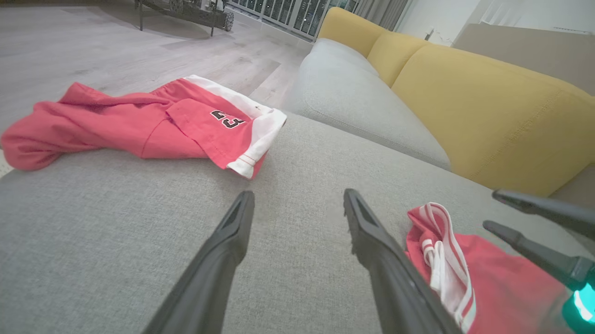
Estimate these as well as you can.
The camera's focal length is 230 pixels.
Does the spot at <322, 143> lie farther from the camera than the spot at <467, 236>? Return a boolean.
true
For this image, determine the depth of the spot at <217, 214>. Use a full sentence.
The camera sees the spot at <217, 214> at a depth of 214 millimetres.
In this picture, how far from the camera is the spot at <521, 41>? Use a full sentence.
The spot at <521, 41> sits 1068 millimetres from the camera.
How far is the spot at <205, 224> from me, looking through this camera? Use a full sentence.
The spot at <205, 224> sits 202 millimetres from the camera.
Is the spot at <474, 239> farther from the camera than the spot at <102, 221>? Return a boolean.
true
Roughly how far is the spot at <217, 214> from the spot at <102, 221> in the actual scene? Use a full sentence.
The distance of the spot at <217, 214> from the spot at <102, 221> is about 90 millimetres.
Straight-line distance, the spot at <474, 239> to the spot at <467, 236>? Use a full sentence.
Measured in 3D, the distance from the spot at <474, 239> to the spot at <467, 236> is 9 millimetres.
